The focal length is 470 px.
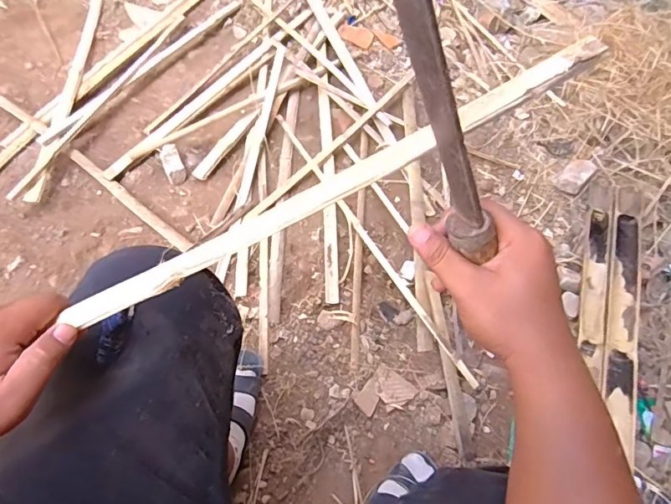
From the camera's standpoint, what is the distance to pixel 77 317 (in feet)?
1.151

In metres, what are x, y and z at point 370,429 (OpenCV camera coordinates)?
(0.062, 0.315, 0.832)

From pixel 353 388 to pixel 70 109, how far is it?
929 millimetres

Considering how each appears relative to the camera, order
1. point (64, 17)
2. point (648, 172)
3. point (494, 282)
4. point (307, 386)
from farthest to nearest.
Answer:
1. point (64, 17)
2. point (648, 172)
3. point (307, 386)
4. point (494, 282)

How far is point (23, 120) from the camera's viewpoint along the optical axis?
110.4 centimetres

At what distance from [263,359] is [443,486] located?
0.507m

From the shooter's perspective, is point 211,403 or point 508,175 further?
point 508,175

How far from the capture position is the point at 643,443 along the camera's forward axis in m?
0.844

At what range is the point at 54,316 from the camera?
0.353 meters

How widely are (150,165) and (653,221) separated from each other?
46.15 inches

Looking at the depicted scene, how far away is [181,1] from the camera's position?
1419mm

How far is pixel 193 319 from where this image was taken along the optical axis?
1.443ft

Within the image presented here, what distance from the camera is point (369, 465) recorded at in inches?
31.81

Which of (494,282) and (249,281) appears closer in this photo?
(494,282)

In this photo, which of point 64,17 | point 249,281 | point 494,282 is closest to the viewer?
point 494,282

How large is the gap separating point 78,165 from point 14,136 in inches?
6.79

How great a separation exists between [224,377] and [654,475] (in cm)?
80.5

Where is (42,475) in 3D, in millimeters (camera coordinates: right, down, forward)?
(-240, 182, 383)

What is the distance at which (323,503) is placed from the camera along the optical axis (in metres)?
0.768

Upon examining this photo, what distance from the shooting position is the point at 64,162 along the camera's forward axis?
40.90 inches

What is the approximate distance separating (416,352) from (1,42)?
4.493 ft

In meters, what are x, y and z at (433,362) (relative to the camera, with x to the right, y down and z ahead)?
(0.190, 0.214, 0.903)

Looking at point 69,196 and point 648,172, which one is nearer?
point 69,196
